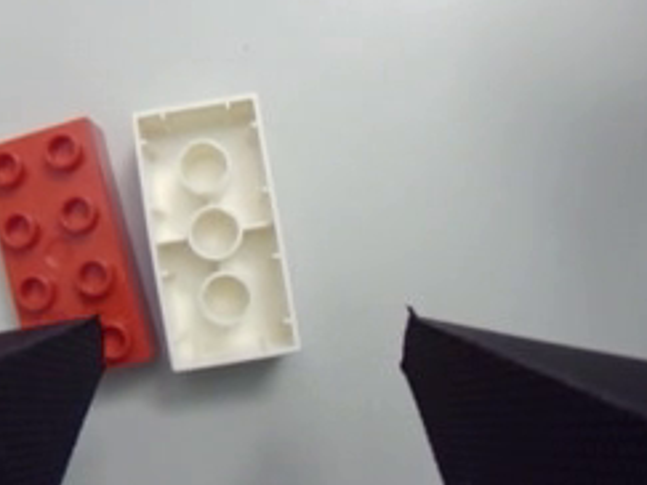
What's the camera depth reading for pixel <270, 3>?
Answer: roughly 16.5 cm
Of pixel <613, 49> and pixel <216, 265>, which has the smaller depth?
Answer: pixel <216, 265>
please estimate depth for pixel <416, 73>
Answer: roughly 17.2 cm
Determine whether pixel <75, 313> is located at a distance greater than 7 cm from the camera. (Y/N)
Answer: Y
How much distance lies between pixel <445, 355> and pixel <411, 422>, point to point?
Answer: roughly 7.6 cm
How much farther away does pixel <411, 422> sit than pixel <445, 355>?
Answer: roughly 6.9 cm
